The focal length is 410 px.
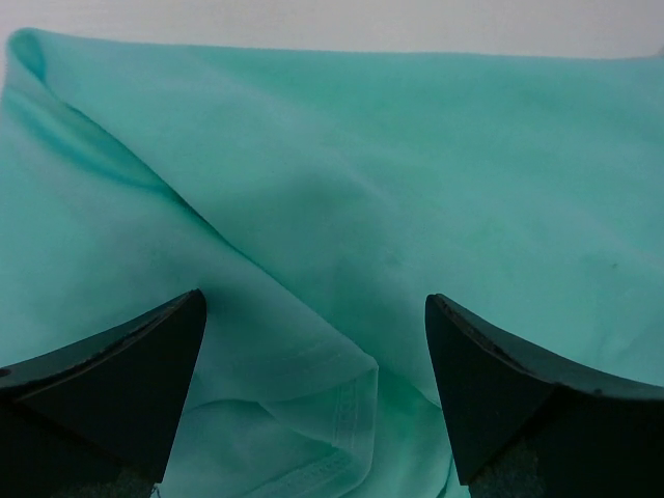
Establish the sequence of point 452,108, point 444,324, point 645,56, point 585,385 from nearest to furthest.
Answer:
point 585,385
point 444,324
point 452,108
point 645,56

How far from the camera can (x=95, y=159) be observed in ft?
0.499

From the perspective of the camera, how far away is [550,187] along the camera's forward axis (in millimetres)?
235

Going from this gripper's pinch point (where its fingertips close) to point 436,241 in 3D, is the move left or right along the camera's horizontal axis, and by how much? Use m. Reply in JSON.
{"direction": "right", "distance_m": 0.057}

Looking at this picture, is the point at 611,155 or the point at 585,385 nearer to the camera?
the point at 585,385

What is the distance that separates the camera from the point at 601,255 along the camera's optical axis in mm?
236

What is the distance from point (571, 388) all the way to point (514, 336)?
0.119 feet

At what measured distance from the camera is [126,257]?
15.2cm

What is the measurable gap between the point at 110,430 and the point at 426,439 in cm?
14.0

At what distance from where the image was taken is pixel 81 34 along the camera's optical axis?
167mm

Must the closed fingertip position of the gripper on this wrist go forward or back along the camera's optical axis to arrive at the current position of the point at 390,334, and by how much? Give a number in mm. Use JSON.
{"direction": "forward", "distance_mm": 26}

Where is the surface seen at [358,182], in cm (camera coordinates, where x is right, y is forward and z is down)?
(1.3, 18.2, -3.2)

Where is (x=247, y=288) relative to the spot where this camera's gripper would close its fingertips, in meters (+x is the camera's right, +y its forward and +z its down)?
(-0.027, 0.007, -0.004)

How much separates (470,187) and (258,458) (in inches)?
6.56

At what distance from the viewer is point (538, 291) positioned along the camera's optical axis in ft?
0.742

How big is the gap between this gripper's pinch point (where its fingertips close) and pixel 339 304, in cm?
2.7

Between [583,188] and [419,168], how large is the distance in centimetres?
11.3

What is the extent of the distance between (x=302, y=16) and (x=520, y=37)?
13.4 centimetres

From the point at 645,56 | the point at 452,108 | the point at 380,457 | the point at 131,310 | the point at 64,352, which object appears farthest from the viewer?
the point at 645,56

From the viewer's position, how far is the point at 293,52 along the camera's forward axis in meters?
0.194

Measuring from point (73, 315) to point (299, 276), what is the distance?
86 mm

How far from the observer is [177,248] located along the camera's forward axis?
15.3 cm

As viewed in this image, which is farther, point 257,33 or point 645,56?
point 645,56

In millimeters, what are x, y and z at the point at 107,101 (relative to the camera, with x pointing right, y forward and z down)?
(-83, 150, -57)

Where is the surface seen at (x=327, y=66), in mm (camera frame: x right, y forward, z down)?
(-1, 198, -91)

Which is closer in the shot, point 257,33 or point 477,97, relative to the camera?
point 257,33

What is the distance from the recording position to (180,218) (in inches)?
6.11
